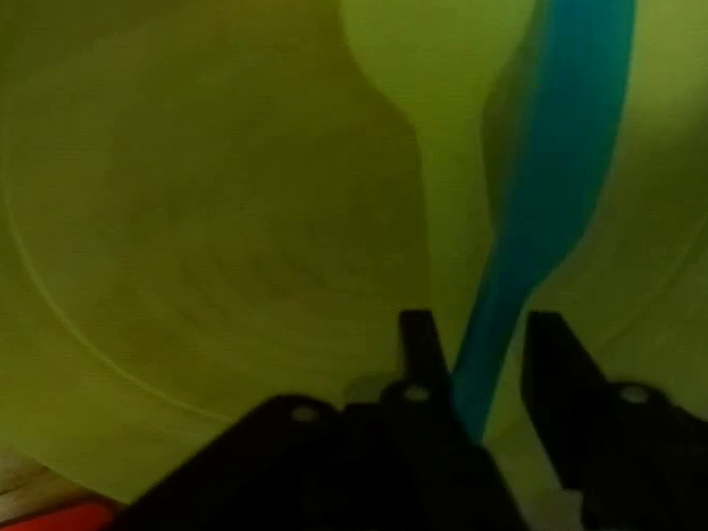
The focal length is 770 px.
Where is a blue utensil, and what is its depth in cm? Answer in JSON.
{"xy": [573, 112], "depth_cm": 14.3}
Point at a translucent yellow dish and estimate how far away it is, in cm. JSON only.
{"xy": [164, 247], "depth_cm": 16.4}
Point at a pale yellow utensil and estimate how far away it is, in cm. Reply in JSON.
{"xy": [438, 17], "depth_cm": 13.3}
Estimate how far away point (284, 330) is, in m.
0.18
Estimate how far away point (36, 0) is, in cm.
12.6
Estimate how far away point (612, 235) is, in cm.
17.2
